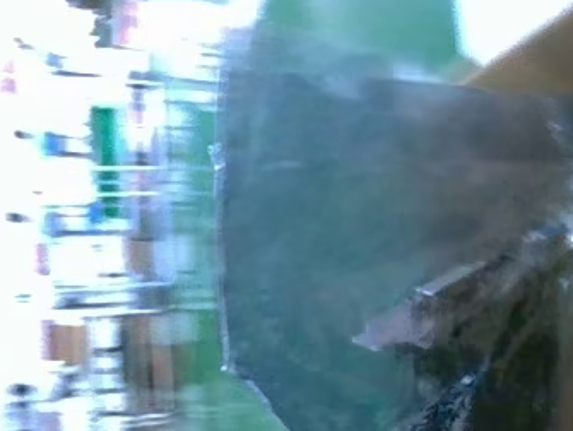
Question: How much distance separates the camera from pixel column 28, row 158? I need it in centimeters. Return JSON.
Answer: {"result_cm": 639.7}

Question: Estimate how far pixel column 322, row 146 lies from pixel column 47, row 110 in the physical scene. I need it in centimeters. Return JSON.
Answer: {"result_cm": 658.4}

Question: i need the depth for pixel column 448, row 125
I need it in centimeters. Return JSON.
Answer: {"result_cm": 20.6}

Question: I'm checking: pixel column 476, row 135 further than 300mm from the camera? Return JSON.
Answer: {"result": false}

